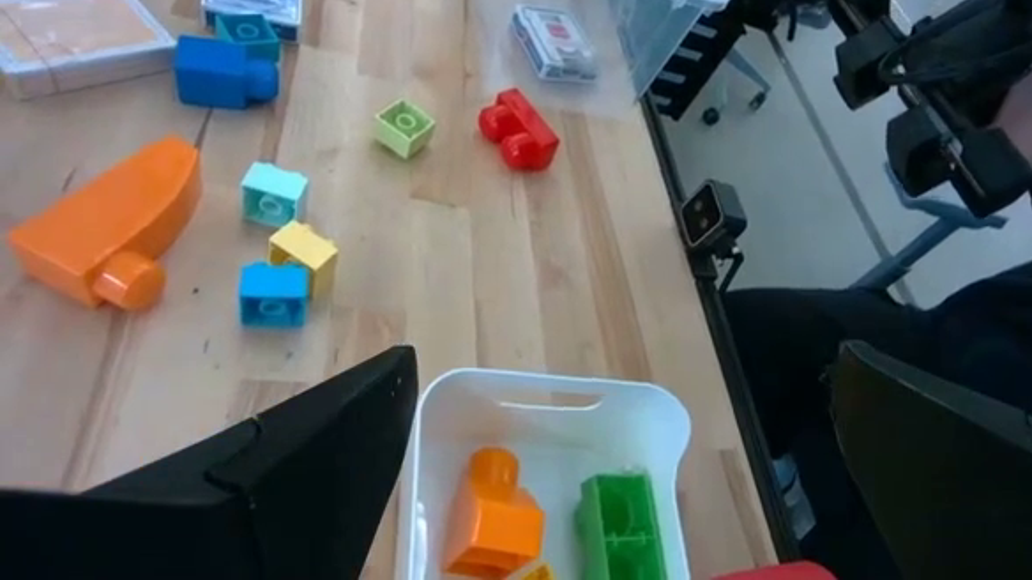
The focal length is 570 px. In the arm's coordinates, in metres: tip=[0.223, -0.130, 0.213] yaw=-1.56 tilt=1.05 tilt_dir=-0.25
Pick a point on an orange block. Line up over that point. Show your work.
Orange block: pixel (490, 510)
Spot straight below the gripper: (404, 565)
Error right in the picture ≈ 0.022 m
Error up in the picture ≈ 0.013 m
Picture right, in the arm's axes = (cos(yaw), sin(yaw)) = (cos(-1.56), sin(-1.56)) = (0.011, -1.000)
Picture up, in the arm's axes = (-sin(yaw), cos(yaw)) = (1.000, 0.011)
Move = error right × picture right + error up × picture up = 0.022 × (0.011, -1.000) + 0.013 × (1.000, 0.011) = (0.013, -0.022) m
New position = tip + move = (0.223, -0.130) + (0.013, -0.022) = (0.236, -0.152) m
Length of the move = √(0.013² + (-0.022)²) = 0.026 m
Lined up already (within 0.02 m)? 0.026 ≥ 0.02, so no
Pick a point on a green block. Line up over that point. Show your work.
Green block: pixel (621, 524)
Spot straight below the gripper: (404, 565)
Error right in the picture ≈ 0.101 m
Error up in the picture ≈ 0.021 m
Picture right, in the arm's axes = (cos(yaw), sin(yaw)) = (cos(-1.56), sin(-1.56)) = (0.011, -1.000)
Picture up, in the arm's axes = (-sin(yaw), cos(yaw)) = (1.000, 0.011)
Move = error right × picture right + error up × picture up = 0.101 × (0.011, -1.000) + 0.021 × (1.000, 0.011) = (0.022, -0.101) m
New position = tip + move = (0.223, -0.130) + (0.022, -0.101) = (0.245, -0.231) m
Length of the move = √(0.022² + (-0.101)²) = 0.103 m
Lined up already (within 0.02 m)? 0.103 ≥ 0.02, so no
